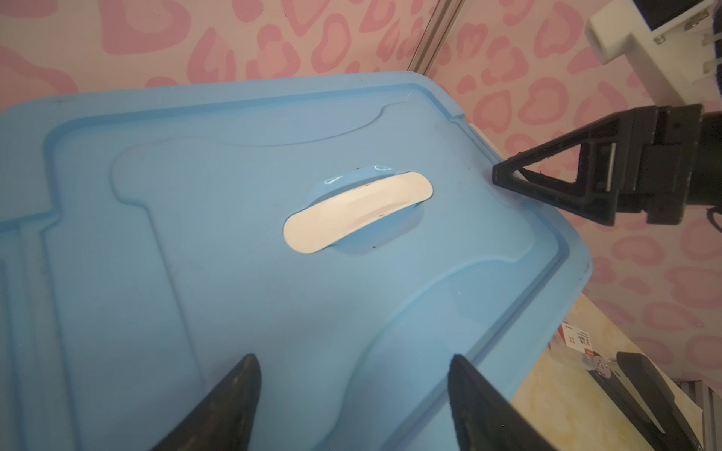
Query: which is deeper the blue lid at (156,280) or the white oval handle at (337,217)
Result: the white oval handle
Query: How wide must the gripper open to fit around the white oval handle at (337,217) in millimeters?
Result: 24 mm
